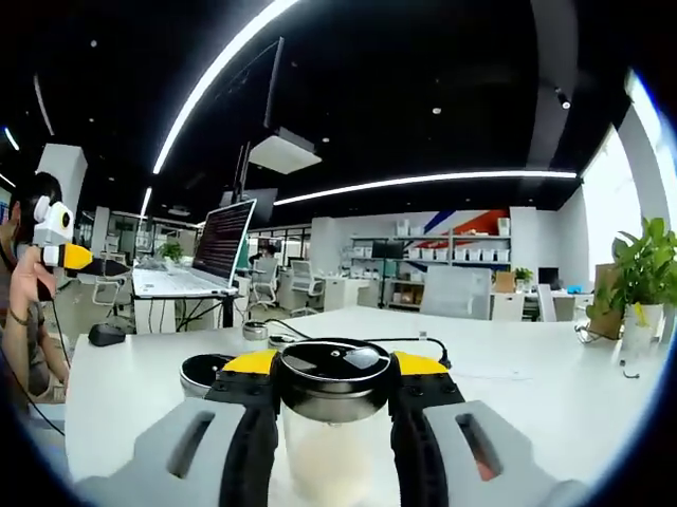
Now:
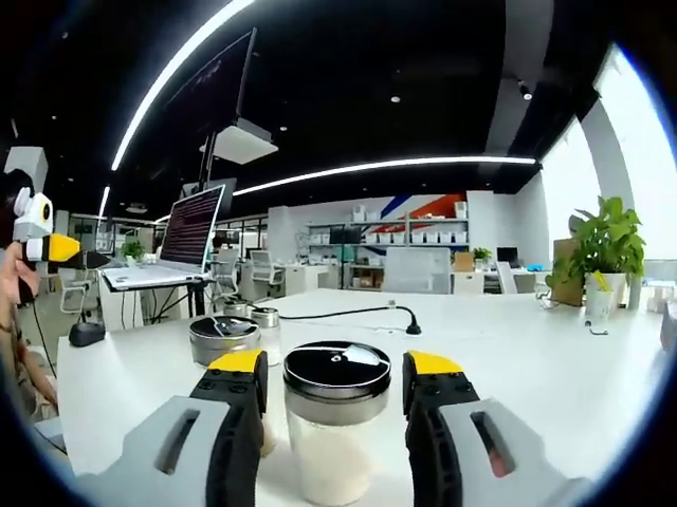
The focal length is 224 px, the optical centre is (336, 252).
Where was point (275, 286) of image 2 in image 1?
[314, 297]
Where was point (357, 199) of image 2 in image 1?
[401, 212]
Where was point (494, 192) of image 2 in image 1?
[537, 209]
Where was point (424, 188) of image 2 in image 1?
[468, 203]
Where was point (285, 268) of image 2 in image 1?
[325, 280]
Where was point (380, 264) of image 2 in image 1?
[421, 280]
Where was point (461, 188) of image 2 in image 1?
[504, 204]
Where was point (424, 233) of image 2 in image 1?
[467, 250]
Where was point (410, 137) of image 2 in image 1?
[453, 150]
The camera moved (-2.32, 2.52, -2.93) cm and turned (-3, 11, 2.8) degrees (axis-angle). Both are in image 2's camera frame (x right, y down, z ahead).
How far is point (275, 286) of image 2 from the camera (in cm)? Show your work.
In image 1: (314, 297)
Lens distortion: small
Corrected for the turn = (314, 297) rotated by (3, -11, -2.8) degrees = (272, 288)
Disparity in x = 272 - 275 = -3 px, too small to triangulate
Depth: about 380.9 cm
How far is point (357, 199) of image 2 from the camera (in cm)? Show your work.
In image 1: (401, 212)
Lens distortion: small
Corrected for the turn = (401, 212) rotated by (3, -11, -2.8) degrees = (355, 199)
Disparity in x = 355 - 357 = -2 px, too small to triangulate
Depth: about 567.8 cm
